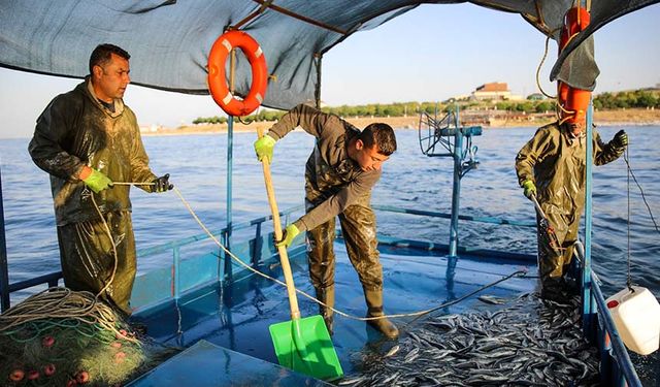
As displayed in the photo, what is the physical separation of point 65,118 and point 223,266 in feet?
11.4

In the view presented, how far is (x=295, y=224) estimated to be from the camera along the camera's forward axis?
4.24 metres

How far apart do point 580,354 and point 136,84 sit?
5.96 meters

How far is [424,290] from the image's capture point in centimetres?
652

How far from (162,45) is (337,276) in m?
4.06

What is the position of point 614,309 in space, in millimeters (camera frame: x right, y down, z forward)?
(2620, 1065, 4270)

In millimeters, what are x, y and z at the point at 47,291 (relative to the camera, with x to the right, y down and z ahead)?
(-2206, 766, 3621)

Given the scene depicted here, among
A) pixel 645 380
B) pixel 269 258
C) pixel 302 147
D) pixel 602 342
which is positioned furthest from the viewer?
pixel 302 147

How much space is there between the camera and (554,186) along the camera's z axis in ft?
18.4

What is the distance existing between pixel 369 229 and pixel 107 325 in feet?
8.62

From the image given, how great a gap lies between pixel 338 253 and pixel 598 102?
8023 cm

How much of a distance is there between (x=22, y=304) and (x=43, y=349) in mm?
516

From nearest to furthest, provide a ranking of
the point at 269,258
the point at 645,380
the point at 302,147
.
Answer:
the point at 645,380, the point at 269,258, the point at 302,147

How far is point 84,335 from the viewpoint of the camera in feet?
10.7

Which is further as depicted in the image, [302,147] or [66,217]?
[302,147]

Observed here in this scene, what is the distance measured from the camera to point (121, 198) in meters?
4.39

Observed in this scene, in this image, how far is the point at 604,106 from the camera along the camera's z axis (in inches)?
2980

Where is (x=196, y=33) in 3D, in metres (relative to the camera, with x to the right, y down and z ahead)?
(-1.80, -2.15, 6.23)

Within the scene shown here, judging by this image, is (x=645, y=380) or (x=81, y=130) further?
(x=645, y=380)

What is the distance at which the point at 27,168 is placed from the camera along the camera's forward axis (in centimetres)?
4125

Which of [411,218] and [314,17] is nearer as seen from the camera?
[314,17]

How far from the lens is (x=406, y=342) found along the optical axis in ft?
16.1

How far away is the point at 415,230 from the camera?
20219mm
